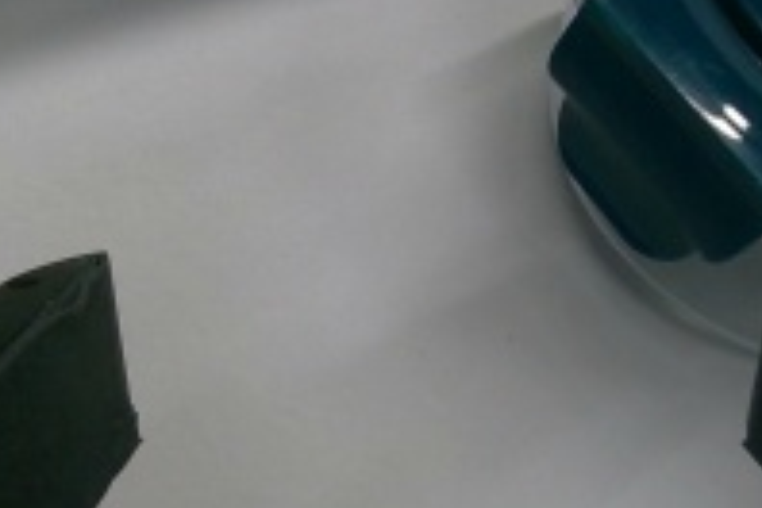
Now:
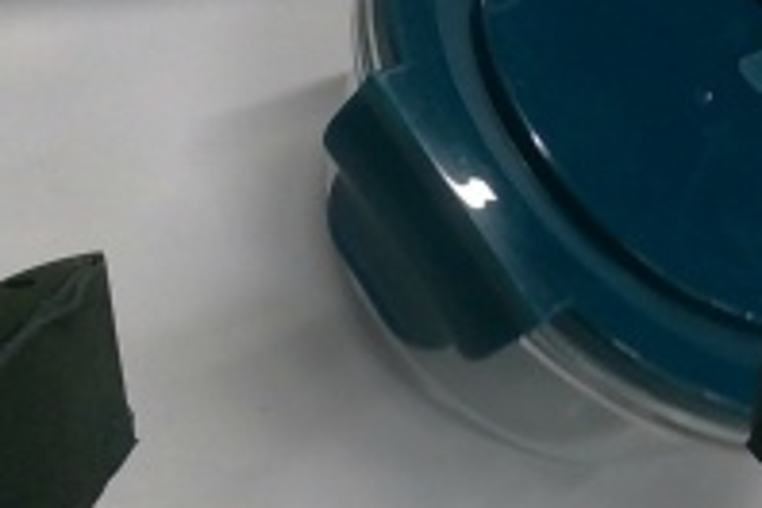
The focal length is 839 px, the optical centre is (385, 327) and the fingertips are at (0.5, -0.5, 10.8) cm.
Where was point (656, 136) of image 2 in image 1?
out of view
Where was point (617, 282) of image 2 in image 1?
out of view
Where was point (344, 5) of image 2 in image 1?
out of view
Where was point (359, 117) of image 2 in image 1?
[581, 39]
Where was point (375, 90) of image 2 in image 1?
[594, 9]
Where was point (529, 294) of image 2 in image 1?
out of view
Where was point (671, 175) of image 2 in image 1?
out of view
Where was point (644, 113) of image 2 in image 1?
out of view
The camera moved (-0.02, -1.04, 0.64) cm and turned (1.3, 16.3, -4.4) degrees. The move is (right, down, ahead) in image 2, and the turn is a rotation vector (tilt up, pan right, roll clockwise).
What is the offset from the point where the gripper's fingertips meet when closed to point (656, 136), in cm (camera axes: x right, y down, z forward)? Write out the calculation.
In image 1: out of view, so can't triangulate
Depth ≈ 16.4 cm
Right of the camera = (x - centre x) · depth / focal length = (656 - 385) · 16.4 / 839 = 5.3 cm
Down from the camera = (y - centre y) · depth / focal length = (136 - 327) · 16.4 / 839 = -3.7 cm
From the fingertips = (right, down, depth) - fingertips = (5.3, -3.7, 16.4) - (0.5, -0.5, 10.8) = (4.8, -3.2, 5.6) cm
Is that point where the fingertips would close? no
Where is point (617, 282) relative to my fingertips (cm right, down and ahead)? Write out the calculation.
In image 1: out of view, so can't triangulate
Depth ≈ 14.5 cm
Right of the camera = (x - centre x) · depth / focal length = (617 - 385) · 14.5 / 839 = 4.0 cm
Down from the camera = (y - centre y) · depth / focal length = (282 - 327) · 14.5 / 839 = -0.8 cm
From the fingertips = (right, down, depth) - fingertips = (4.0, -0.8, 14.5) - (0.5, -0.5, 10.8) = (3.5, -0.3, 3.7) cm
Is that point where the fingertips would close? no
